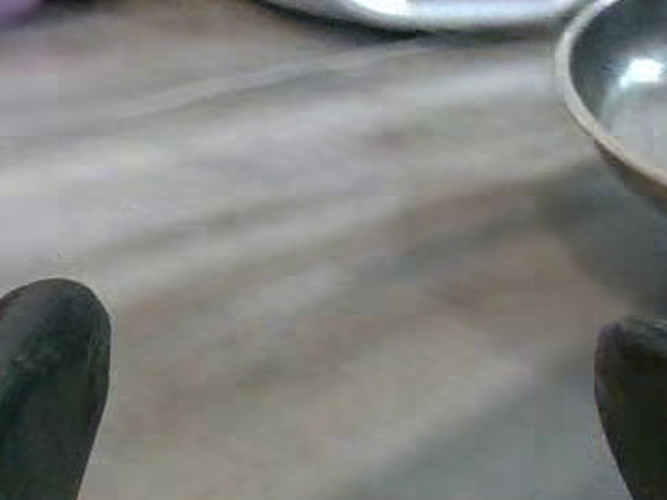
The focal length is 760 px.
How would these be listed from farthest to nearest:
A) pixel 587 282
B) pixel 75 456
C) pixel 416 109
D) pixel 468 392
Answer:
pixel 416 109 → pixel 587 282 → pixel 468 392 → pixel 75 456

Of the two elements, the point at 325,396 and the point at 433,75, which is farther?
the point at 433,75

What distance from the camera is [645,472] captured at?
0.297 ft

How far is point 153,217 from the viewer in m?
0.254

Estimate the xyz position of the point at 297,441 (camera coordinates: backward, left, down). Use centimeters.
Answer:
(-17.0, 0.8, 4.4)

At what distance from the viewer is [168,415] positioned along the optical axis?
174 millimetres

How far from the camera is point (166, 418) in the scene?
172 millimetres

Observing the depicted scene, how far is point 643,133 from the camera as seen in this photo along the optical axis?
10.32 inches

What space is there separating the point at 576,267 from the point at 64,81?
0.832ft

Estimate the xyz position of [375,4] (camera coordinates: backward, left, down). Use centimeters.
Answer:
(-47.5, -2.6, -15.1)

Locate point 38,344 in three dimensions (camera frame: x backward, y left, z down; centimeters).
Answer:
(-7.7, 3.1, 1.0)

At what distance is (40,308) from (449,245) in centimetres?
18.2

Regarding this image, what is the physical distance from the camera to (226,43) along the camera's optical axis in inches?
17.07

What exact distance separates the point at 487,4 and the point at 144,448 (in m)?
0.411

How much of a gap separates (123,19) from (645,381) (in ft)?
1.414

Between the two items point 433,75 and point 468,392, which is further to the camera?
point 433,75

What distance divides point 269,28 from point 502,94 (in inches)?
6.08

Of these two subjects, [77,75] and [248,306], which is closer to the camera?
[248,306]

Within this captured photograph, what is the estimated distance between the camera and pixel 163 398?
178 millimetres

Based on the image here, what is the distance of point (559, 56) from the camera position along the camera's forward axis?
9.66 inches

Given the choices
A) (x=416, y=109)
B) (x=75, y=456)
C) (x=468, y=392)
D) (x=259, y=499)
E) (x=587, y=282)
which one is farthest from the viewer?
(x=416, y=109)

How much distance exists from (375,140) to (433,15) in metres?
0.190

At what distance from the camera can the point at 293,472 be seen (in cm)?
16.2
